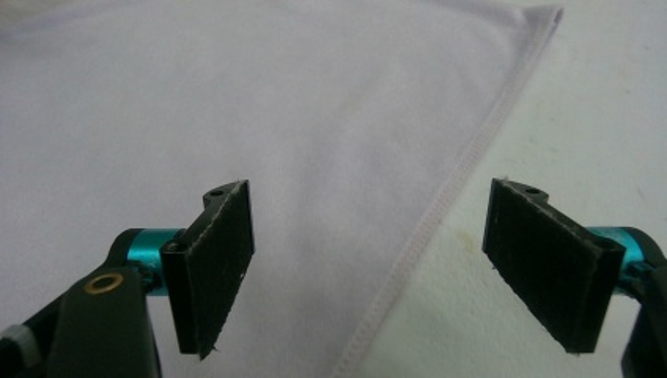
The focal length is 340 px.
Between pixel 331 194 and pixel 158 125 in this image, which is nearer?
pixel 331 194

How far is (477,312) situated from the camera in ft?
0.427

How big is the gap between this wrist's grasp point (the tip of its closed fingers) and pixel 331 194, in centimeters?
5.5

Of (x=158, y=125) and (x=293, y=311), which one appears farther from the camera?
(x=158, y=125)

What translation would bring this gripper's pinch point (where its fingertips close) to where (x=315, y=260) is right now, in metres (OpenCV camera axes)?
(-0.016, 0.024, 0.035)

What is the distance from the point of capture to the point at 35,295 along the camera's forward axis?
0.145 meters

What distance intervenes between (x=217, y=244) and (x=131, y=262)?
0.060ft

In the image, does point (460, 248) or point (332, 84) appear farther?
point (332, 84)

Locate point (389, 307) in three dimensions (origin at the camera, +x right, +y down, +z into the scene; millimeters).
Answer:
(22, 47, 133)

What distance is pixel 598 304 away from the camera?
0.215ft

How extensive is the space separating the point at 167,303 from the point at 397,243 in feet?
0.312

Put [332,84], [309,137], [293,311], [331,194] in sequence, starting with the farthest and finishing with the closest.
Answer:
1. [332,84]
2. [309,137]
3. [331,194]
4. [293,311]

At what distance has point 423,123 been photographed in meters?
0.192

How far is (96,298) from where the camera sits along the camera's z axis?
0.059 meters

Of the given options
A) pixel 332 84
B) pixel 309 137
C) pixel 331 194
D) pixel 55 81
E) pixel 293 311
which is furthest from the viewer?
pixel 55 81

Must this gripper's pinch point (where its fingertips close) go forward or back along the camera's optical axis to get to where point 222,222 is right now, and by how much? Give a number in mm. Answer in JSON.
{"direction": "back", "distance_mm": 29}

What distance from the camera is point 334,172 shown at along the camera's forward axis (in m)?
0.175

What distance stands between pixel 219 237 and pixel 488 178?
0.135 meters

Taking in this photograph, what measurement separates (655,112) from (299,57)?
0.212 metres

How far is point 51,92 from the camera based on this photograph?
232 mm

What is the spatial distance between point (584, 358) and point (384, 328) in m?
0.070

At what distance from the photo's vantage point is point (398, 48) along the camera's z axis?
0.777 ft

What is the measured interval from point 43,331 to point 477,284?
0.134m

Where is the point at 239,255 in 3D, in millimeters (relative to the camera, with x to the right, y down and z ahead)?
(-26, 19, 94)

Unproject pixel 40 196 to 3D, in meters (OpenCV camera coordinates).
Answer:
(-0.153, 0.004, 0.178)

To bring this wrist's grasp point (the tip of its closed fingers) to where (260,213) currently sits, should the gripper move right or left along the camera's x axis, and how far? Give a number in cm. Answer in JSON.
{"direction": "left", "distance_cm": 4.3}

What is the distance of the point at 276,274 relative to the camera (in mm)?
144
